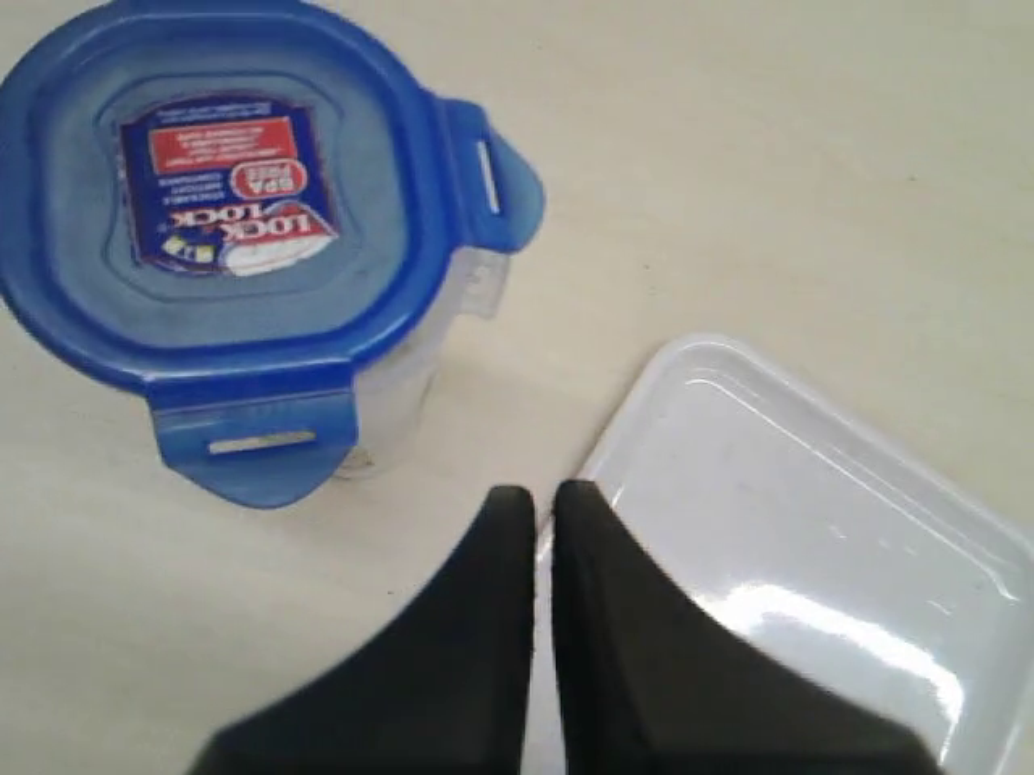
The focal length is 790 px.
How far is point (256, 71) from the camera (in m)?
0.154
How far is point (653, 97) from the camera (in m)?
0.393
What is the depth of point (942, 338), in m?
0.378
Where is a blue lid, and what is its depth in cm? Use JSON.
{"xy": [243, 201], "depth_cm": 14.4}
